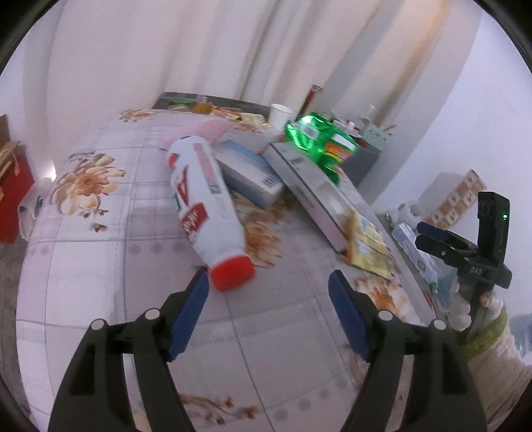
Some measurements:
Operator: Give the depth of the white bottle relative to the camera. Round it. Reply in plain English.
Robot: It's roughly 19 cm from the lens.
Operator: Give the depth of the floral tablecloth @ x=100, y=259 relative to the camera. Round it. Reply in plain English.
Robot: It's roughly 16 cm from the lens.
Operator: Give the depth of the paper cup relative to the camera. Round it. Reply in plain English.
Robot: It's roughly 60 cm from the lens.
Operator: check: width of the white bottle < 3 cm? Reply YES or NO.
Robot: NO.
